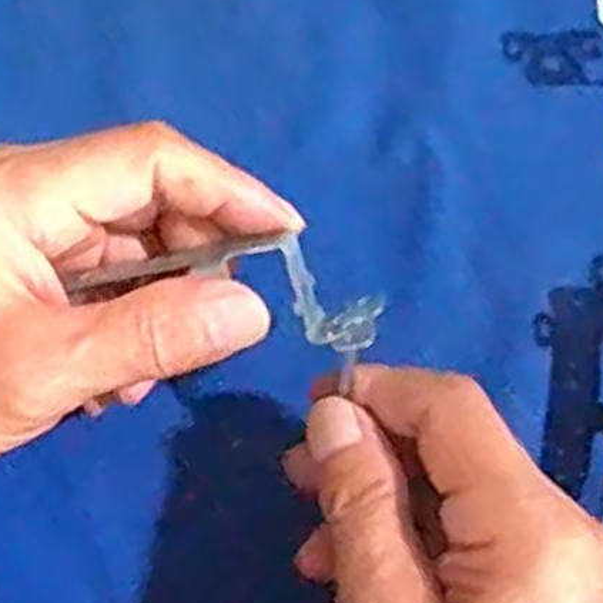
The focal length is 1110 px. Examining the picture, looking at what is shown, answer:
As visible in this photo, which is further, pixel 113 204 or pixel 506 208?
pixel 506 208

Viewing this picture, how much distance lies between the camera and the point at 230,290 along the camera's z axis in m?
0.280

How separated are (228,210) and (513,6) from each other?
14.0cm

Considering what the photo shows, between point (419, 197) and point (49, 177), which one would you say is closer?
point (49, 177)

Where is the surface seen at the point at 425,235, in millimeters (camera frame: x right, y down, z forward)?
(40, -21, 353)

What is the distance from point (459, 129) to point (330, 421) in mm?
122

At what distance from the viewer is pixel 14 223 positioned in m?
0.271

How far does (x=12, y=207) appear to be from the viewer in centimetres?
27.0

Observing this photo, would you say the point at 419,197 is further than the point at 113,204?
Yes

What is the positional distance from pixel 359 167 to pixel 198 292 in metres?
0.099

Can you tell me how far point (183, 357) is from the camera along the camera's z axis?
280 millimetres

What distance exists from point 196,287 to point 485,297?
0.108 metres

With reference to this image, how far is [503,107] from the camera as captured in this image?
0.362m

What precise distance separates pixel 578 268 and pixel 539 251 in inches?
0.52

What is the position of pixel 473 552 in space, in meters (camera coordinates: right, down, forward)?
(0.040, 0.058, 0.255)

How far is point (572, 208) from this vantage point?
353 millimetres

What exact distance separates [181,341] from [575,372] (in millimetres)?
130

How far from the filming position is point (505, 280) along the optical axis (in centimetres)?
34.8

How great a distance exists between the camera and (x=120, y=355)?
0.899 feet

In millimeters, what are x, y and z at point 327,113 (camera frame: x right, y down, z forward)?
(8, -62, 363)

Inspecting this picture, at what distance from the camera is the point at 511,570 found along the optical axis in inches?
9.82
